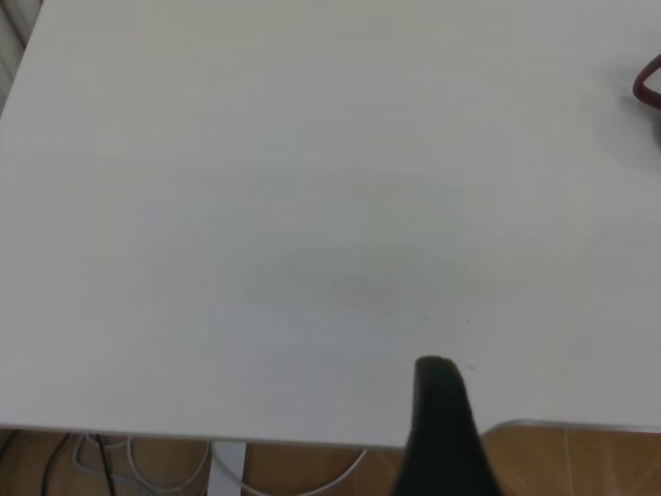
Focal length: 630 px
What is the distance between the camera and pixel 198,102?
Options: 28.4 centimetres | 58.1 centimetres
=> 58.1 centimetres
please estimate depth for pixel 61,200
Options: 53.6 centimetres | 85.8 centimetres
=> 53.6 centimetres
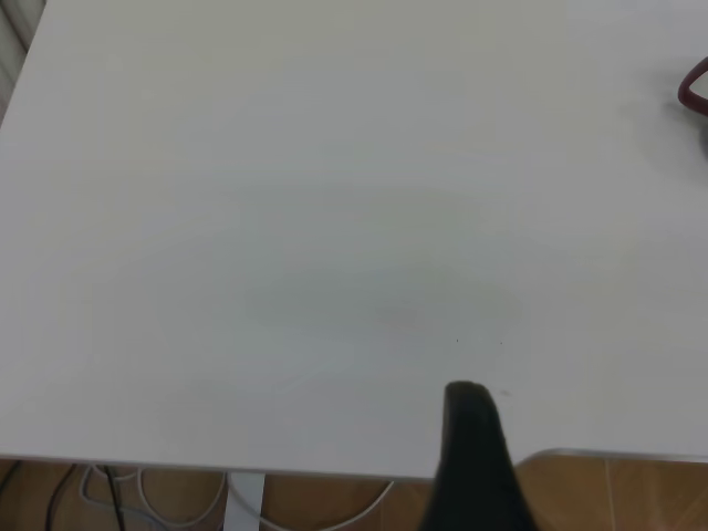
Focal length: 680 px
What is the distance between the camera and pixel 559,135?
Options: 94.7 centimetres | 34.2 centimetres | 56.9 centimetres
=> 56.9 centimetres
please estimate depth for pixel 160,389
Options: 9.3 centimetres | 47.5 centimetres | 27.6 centimetres | 16.0 centimetres
=> 47.5 centimetres
